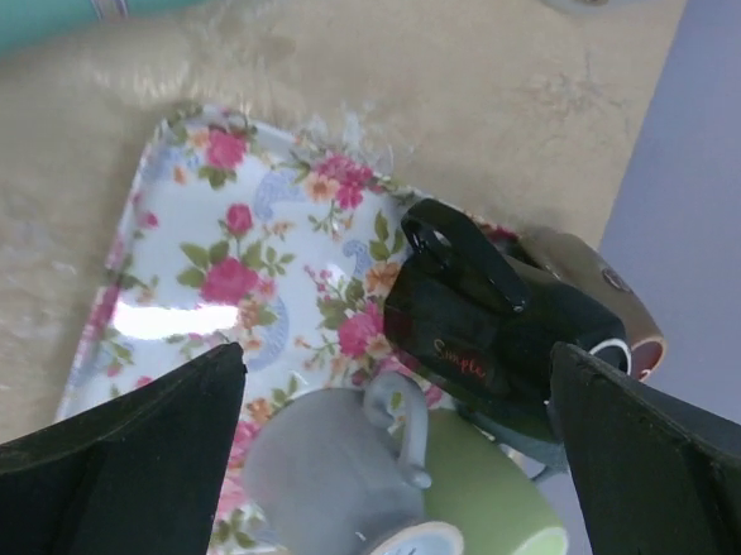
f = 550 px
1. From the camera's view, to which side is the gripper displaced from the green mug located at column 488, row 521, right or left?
Left
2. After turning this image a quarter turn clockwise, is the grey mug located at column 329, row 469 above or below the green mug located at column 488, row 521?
Above
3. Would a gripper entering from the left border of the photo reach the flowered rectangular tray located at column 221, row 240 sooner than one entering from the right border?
Yes
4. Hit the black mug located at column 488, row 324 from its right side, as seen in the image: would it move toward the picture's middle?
Yes
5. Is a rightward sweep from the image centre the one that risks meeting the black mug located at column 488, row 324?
Yes
